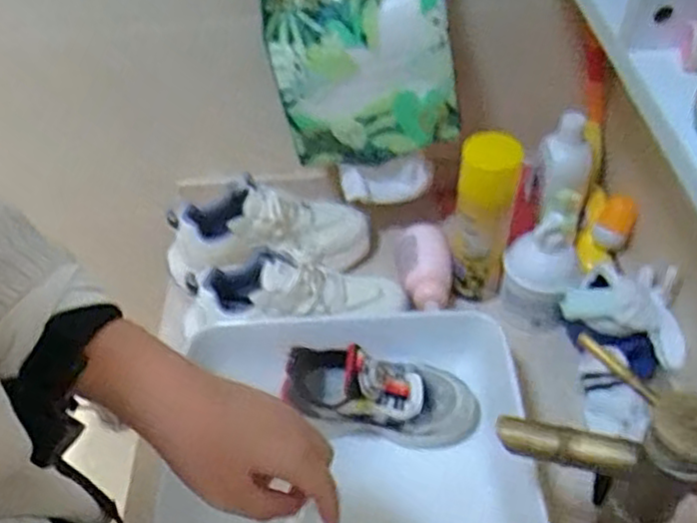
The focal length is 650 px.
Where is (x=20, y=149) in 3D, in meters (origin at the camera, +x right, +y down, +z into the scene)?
(-0.438, -0.150, 0.872)

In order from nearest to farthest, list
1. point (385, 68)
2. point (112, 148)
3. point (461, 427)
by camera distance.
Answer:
point (461, 427)
point (385, 68)
point (112, 148)

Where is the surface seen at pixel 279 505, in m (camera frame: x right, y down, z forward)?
(-0.043, 0.152, 0.406)

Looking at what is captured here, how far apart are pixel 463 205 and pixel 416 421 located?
239 mm

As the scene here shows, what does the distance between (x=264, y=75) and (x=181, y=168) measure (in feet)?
0.657

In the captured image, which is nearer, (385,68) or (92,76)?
(385,68)

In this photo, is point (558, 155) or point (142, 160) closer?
point (558, 155)

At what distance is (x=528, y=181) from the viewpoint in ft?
2.862

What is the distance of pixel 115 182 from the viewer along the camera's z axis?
90.9 cm

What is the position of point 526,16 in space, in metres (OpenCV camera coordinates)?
(0.223, -0.306, 0.816)

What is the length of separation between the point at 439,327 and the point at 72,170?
1.826 ft

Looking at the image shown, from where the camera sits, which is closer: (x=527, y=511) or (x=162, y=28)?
(x=527, y=511)

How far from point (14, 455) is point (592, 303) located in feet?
1.877

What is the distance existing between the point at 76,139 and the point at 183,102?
159 mm

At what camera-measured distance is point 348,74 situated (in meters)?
0.722

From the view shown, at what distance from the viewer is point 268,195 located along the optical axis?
0.791 metres

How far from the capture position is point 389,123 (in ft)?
2.497

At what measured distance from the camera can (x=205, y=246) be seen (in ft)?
2.623

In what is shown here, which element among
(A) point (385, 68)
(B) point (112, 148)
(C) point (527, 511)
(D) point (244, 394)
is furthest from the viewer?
(B) point (112, 148)

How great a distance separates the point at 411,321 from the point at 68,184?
0.532m

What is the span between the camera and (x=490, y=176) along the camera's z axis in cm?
67.3

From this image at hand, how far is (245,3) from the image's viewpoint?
0.720 m

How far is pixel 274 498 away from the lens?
15.84 inches
